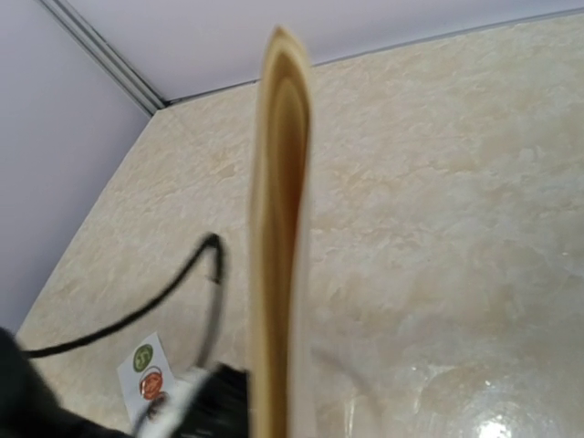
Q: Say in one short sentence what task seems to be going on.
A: A gripper seems to be handling a folded, cream-coloured item.
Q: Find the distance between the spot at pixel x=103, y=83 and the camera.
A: 88.3 cm
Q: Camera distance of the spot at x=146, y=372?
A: 46.4 cm
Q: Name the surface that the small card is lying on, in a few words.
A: A glossy beige marble-patterned surface.
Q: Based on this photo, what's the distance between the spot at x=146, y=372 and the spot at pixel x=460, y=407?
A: 32.1 cm
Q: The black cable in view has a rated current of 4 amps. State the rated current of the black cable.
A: 4 amps
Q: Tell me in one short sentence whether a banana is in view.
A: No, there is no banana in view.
